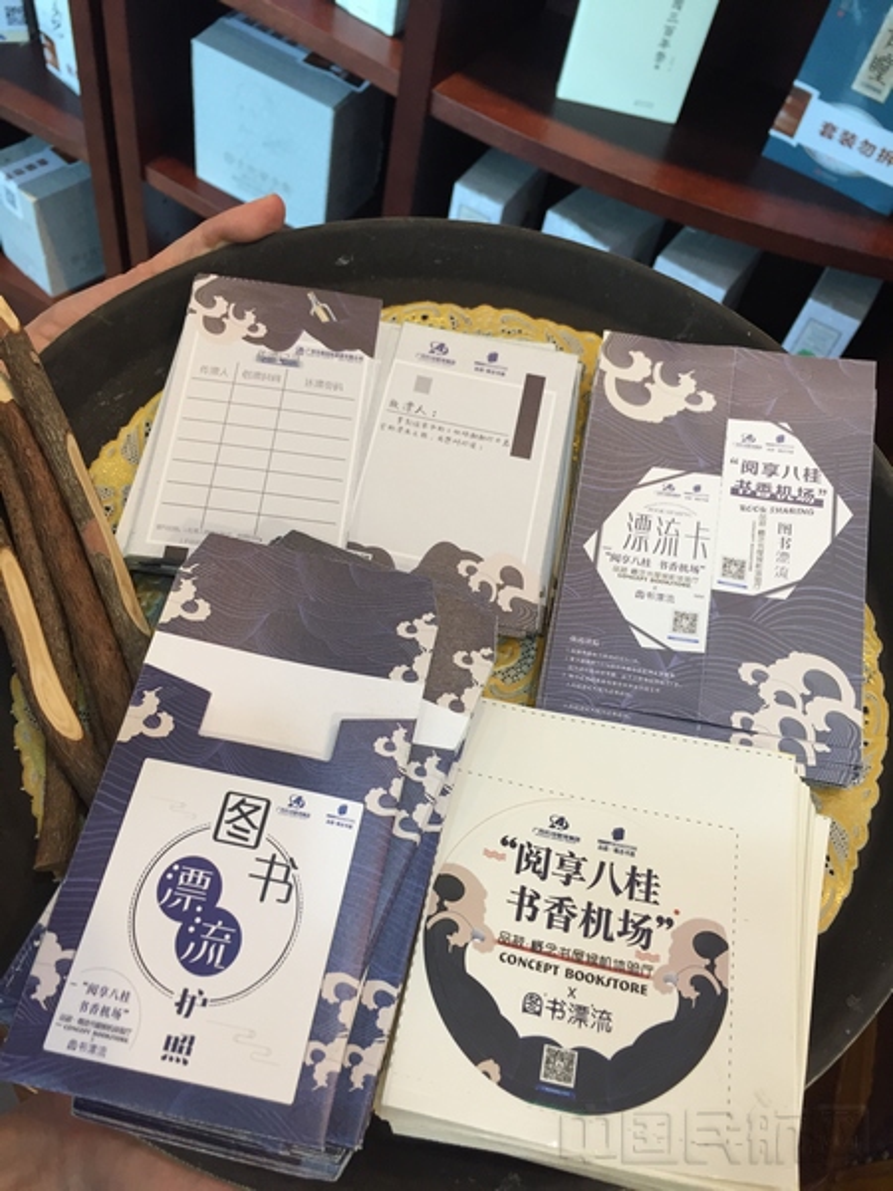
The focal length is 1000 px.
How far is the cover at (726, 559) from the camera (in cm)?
44.6
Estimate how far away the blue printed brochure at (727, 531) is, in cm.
44.6
